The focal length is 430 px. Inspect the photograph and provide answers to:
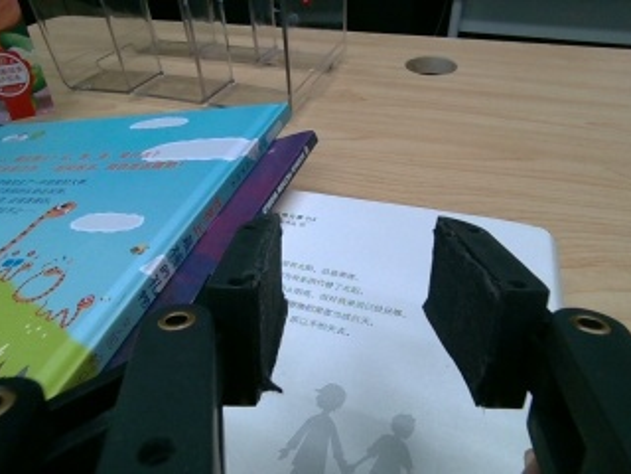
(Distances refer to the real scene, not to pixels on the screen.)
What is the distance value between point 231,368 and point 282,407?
5.9 cm

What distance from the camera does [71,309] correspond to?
146 mm

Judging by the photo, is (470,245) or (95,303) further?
(95,303)

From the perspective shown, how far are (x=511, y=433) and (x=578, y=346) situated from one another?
7.2 centimetres

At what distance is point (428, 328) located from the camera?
14.6cm

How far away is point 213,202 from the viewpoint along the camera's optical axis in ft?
0.61

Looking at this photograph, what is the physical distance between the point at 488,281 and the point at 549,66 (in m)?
0.42

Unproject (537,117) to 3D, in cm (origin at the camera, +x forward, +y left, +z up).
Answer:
(33.1, -17.4, 9.3)

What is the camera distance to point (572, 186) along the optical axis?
26.3 cm

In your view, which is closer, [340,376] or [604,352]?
[604,352]

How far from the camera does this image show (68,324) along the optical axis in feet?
0.46

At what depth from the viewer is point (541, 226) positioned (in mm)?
238

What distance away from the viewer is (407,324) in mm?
148

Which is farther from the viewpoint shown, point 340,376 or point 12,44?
point 12,44

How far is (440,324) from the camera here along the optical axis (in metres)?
0.09

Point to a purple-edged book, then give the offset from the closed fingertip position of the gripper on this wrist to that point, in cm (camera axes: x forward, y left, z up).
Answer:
(275, 178), offset (8.8, 2.9, 3.4)

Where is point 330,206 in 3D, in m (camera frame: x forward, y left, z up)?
(0.200, -0.007, 0.014)

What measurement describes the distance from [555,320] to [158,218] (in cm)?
15.4
